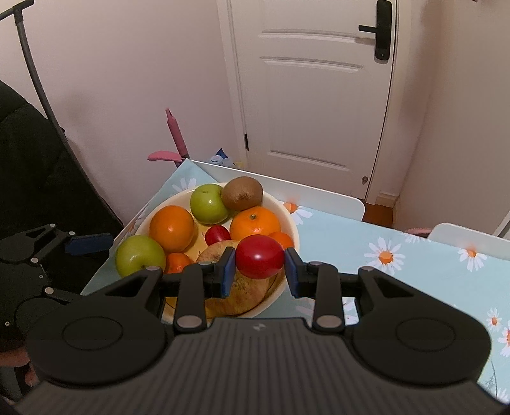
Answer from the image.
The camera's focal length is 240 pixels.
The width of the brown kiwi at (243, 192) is 4.8 cm.
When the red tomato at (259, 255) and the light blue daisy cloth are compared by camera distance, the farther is the light blue daisy cloth.
